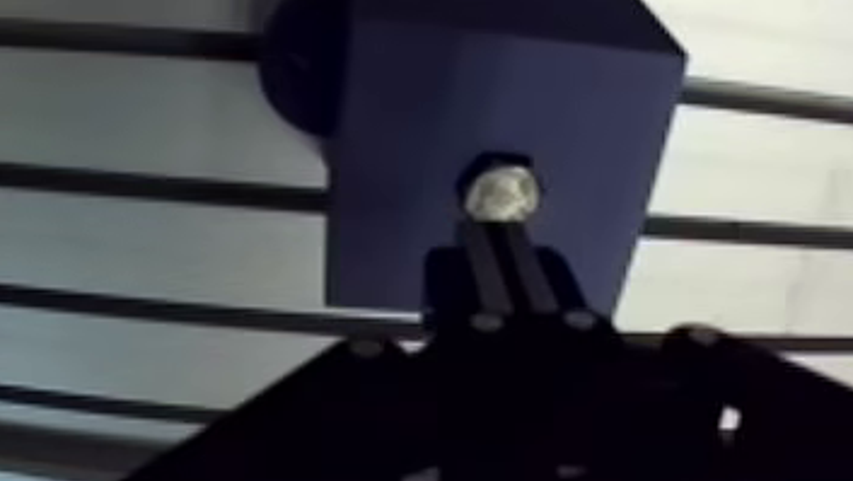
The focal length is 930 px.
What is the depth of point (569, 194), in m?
0.209
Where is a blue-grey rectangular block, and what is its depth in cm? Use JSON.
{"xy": [515, 56], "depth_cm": 19.4}
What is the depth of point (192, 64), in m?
0.271
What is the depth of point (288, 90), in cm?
25.9
